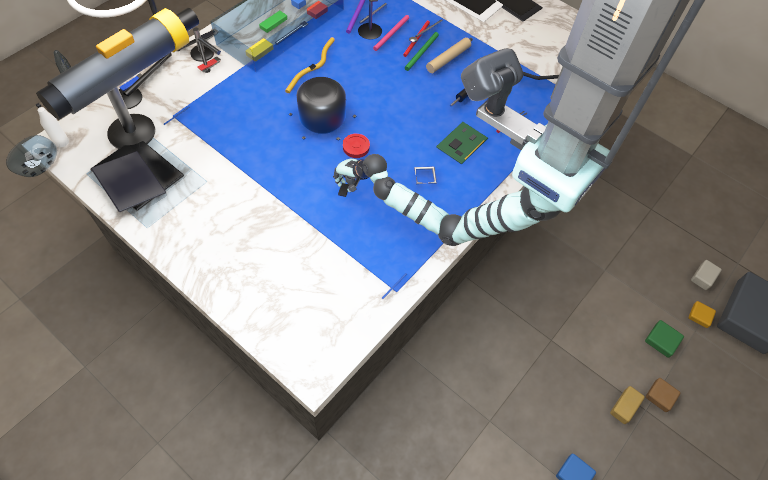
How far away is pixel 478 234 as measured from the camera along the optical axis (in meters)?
1.774

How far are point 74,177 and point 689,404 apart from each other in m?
2.745

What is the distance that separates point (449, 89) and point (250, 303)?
1241mm

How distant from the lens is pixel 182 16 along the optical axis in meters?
2.244

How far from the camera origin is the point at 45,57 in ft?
12.033

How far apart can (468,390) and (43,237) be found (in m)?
2.203

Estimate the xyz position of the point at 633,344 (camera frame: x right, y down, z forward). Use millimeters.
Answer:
(1175, 492, 2871)

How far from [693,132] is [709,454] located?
186.9 centimetres

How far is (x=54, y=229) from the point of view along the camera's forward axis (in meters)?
3.059

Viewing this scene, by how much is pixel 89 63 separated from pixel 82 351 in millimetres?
1341

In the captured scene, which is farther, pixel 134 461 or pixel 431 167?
pixel 134 461

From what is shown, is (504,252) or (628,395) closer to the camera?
(628,395)

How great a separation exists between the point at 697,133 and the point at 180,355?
121.84 inches

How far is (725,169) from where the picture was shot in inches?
135.53

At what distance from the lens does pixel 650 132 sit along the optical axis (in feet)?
11.687

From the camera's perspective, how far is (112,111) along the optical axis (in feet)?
8.055

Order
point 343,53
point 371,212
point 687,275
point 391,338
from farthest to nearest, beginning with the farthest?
point 687,275 → point 343,53 → point 391,338 → point 371,212

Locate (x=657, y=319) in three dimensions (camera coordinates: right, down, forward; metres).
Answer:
(1.320, 0.384, 2.943)

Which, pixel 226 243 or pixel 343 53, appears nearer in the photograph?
pixel 226 243

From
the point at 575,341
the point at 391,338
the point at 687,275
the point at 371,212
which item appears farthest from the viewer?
the point at 687,275

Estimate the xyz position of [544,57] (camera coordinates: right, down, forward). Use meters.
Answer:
(0.716, -0.815, 2.723)

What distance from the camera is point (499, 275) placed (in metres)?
3.031

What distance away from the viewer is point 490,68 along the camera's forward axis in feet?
4.551
